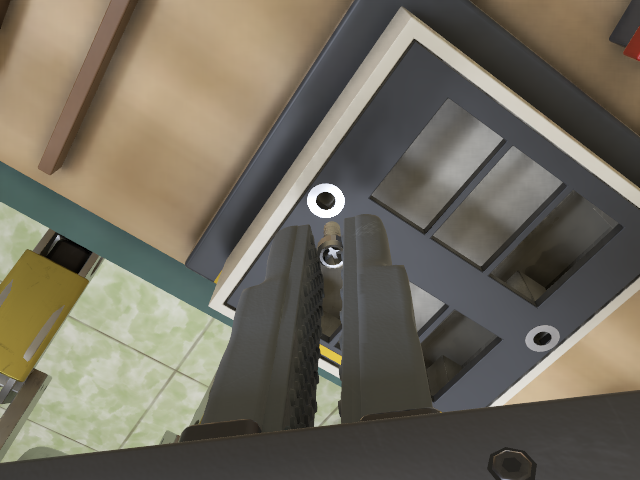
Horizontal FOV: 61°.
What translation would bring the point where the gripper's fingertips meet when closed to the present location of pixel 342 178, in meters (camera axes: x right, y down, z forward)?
(0.004, -0.023, 0.023)

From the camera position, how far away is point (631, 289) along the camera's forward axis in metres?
0.191

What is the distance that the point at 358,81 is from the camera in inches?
6.86

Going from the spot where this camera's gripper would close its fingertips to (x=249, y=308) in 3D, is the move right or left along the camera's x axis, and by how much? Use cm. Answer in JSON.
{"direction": "left", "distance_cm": 1.9}

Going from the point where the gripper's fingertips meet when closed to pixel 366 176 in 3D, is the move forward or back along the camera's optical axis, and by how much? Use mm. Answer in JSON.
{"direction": "forward", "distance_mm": 22}

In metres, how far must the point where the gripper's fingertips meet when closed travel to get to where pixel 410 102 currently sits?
0.052

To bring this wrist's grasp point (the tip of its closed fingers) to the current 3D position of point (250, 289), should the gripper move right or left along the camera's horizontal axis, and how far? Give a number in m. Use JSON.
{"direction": "left", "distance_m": 0.020}

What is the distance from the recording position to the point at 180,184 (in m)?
0.234

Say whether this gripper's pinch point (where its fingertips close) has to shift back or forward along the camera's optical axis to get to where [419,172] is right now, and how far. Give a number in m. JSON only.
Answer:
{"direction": "forward", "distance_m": 0.055}

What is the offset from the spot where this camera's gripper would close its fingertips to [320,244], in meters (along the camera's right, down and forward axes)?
(-0.004, -0.002, -0.004)

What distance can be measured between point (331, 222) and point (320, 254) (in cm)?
1.7

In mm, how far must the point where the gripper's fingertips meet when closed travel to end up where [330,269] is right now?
78

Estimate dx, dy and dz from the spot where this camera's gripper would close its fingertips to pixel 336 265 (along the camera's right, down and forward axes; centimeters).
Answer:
(0.1, 0.4, -0.3)

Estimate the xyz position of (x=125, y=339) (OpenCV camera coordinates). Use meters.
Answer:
(-0.476, 0.243, 1.322)

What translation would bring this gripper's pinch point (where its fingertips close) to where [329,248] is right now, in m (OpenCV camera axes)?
(-0.001, -0.001, -0.002)

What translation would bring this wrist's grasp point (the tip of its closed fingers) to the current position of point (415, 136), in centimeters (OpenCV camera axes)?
(2.6, -3.5, 1.5)

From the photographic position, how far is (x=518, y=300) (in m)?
0.195

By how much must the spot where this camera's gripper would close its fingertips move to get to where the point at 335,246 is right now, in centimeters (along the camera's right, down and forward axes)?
(0.0, -0.1, -0.6)
